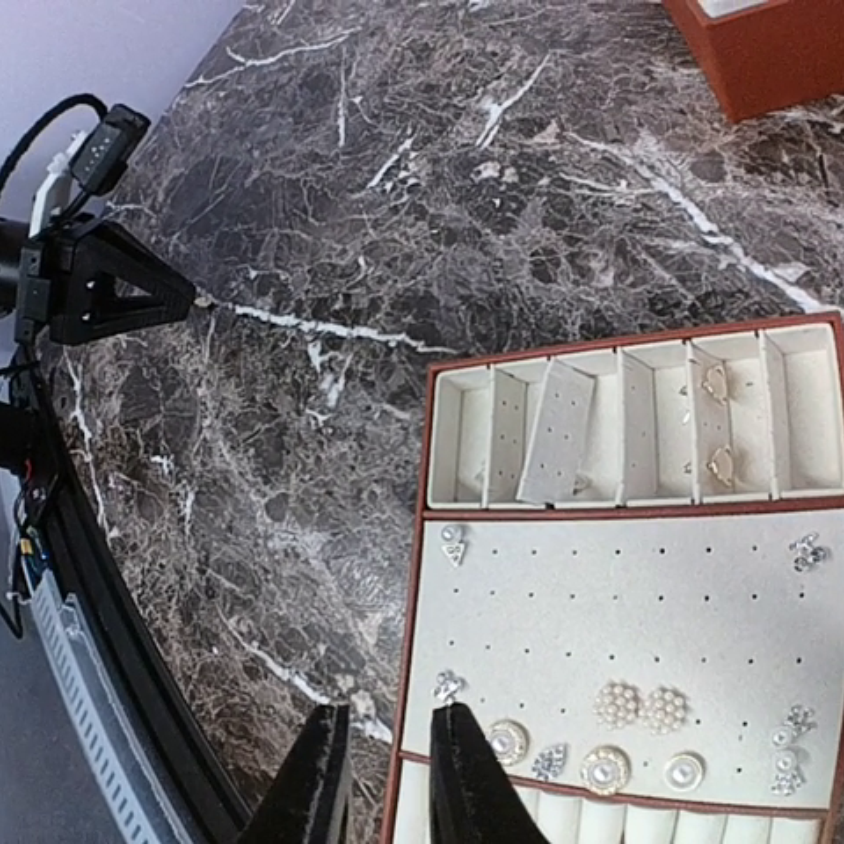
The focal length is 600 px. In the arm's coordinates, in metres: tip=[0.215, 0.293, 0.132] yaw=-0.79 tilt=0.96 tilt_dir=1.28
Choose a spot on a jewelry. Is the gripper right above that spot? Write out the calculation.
Jewelry: pixel (605, 772)
Where the gripper would land: (575, 680)
Error right in the image ≈ 0.011 m
Error up in the image ≈ -0.030 m
Image right, in the arm's axes = (cos(yaw), sin(yaw)) = (cos(-0.79), sin(-0.79)) = (0.704, -0.710)
Image up, in the arm's axes = (-sin(yaw), cos(yaw)) = (0.710, 0.704)
Move = error right · image right + error up · image up = 0.011 · (0.704, -0.710) + (-0.030) · (0.710, 0.704) = (-0.014, -0.029) m
New position = tip + move = (0.215, 0.293) + (-0.014, -0.029) = (0.201, 0.264) m
Length of the move = √((-0.014)² + (-0.029)²) = 0.032 m
Lined up (within 0.02 m)? 0.032 ≥ 0.02, so no
